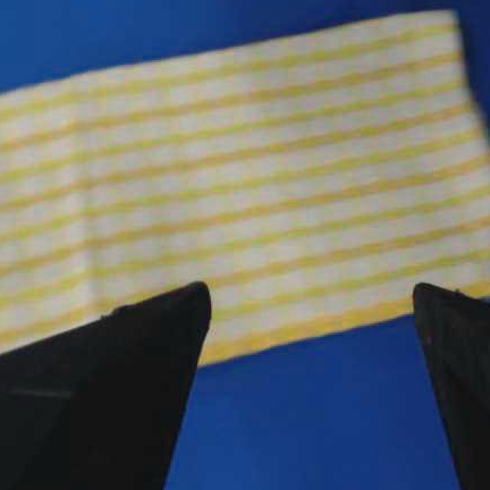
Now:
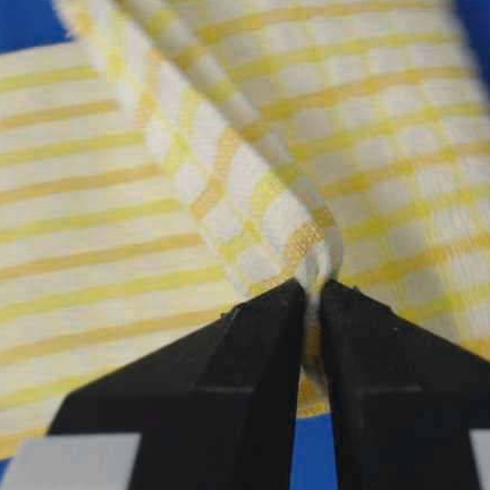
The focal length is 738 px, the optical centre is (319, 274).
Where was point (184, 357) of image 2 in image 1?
on the gripper
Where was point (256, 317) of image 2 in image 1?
on the gripper
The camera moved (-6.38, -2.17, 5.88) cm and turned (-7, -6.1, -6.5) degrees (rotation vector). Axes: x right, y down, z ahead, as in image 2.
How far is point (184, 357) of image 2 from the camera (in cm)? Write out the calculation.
In image 1: it moves with the camera, so can't triangulate
Estimated depth ≈ 9.5 cm
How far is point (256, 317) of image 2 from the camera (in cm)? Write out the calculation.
In image 1: it moves with the camera, so can't triangulate
Estimated depth ≈ 11.5 cm
